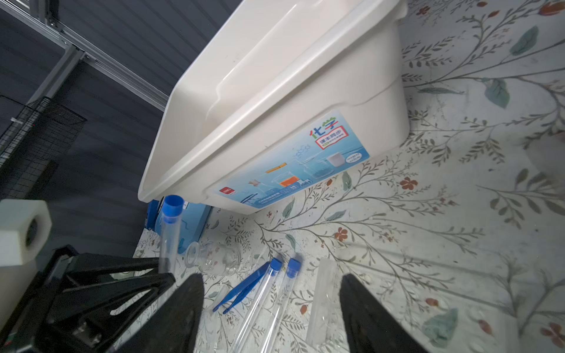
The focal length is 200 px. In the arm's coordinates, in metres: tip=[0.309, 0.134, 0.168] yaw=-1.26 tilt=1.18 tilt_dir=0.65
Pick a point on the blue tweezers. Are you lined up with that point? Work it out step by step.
Blue tweezers: at (244, 290)
Going straight down, the gripper lands at: (369, 299)
Offset right in the image ~ -0.177 m
Offset up in the image ~ 0.018 m
Image right, in the arm's axes = (cos(yaw), sin(yaw)) = (cos(-1.26), sin(-1.26)) = (0.306, -0.952)
Image up, in the arm's axes = (-sin(yaw), cos(yaw)) = (0.952, 0.306)
Move = offset right * image right + offset up * image up = -0.177 * (0.306, -0.952) + 0.018 * (0.952, 0.306) = (-0.037, 0.174) m
Target = tip + move = (0.309, 0.134) + (-0.037, 0.174) = (0.272, 0.308) m
Distance to move = sqrt((-0.037)**2 + 0.174**2) = 0.178 m
Lined up (within 0.02 m)? 0.178 >= 0.02, so no
